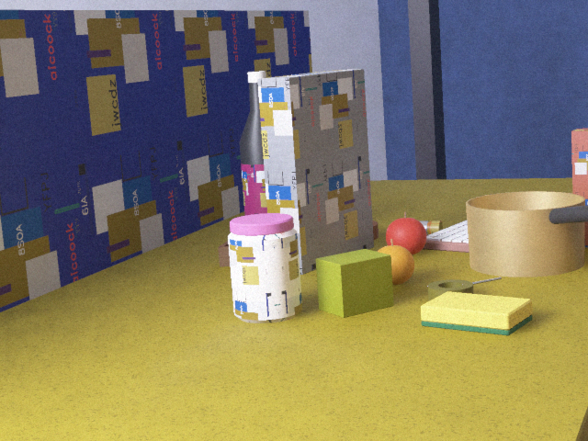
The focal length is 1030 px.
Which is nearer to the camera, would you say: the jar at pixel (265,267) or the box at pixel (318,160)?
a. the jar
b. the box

a.

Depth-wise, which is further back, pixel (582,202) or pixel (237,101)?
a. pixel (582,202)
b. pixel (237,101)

b.

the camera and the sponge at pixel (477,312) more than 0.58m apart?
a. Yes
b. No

a.

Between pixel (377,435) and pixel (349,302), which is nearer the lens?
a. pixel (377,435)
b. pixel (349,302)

a.

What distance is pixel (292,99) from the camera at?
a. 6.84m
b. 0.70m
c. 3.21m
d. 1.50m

d.

